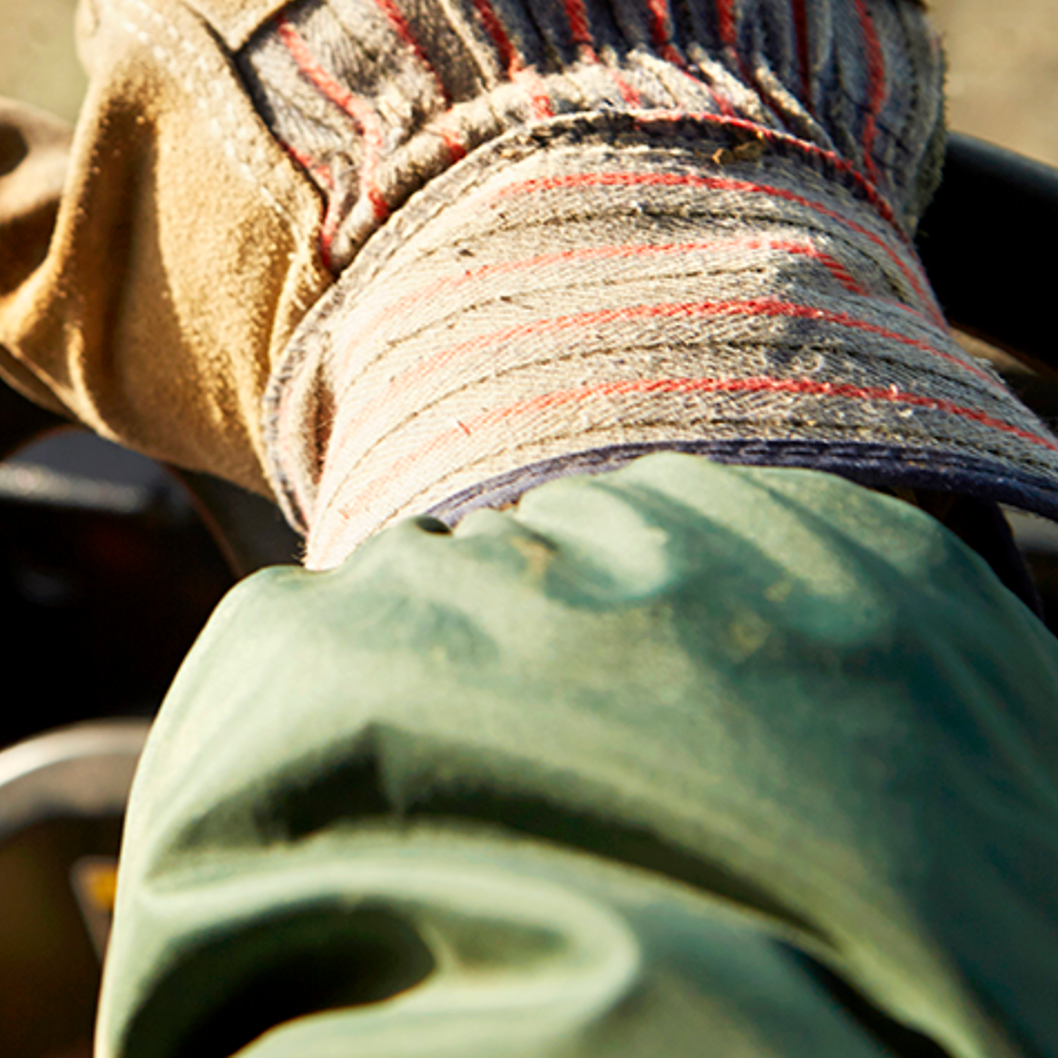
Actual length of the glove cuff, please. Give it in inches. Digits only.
3.9

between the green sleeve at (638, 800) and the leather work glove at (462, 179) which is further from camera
leather work glove

